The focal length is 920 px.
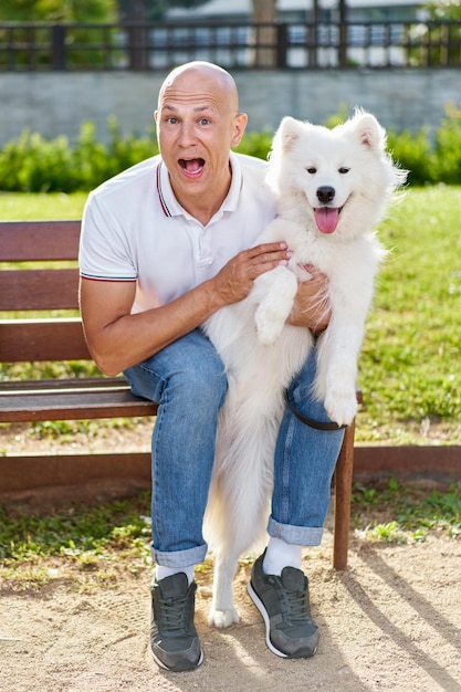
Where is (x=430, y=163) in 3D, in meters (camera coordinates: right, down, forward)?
(2.74, -2.50, 12.55)

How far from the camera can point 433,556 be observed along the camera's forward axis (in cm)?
331

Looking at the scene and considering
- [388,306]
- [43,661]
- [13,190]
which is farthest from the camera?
[13,190]

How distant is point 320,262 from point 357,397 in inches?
18.1

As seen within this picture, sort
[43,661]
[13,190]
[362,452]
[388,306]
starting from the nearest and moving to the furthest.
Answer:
[43,661] < [362,452] < [388,306] < [13,190]

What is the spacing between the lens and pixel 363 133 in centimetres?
297

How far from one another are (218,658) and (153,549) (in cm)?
37

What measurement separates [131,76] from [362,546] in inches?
581

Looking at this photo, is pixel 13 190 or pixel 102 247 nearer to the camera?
pixel 102 247

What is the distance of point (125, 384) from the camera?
139 inches

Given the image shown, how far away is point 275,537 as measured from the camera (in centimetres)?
296

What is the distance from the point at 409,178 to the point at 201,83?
1012 centimetres

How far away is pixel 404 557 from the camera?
3.30m

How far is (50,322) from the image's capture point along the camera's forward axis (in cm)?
373

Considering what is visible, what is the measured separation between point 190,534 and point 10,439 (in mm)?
1849

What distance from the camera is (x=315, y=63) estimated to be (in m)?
16.9

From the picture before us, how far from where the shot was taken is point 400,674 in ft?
8.53

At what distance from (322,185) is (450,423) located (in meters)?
1.88

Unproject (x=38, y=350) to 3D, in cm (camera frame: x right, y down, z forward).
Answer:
(-79, 2, 376)

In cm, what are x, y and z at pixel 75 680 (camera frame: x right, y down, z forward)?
(-43, 94, 257)

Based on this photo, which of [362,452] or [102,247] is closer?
[102,247]

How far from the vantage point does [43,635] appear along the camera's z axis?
2820mm

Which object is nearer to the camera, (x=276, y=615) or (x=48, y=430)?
(x=276, y=615)
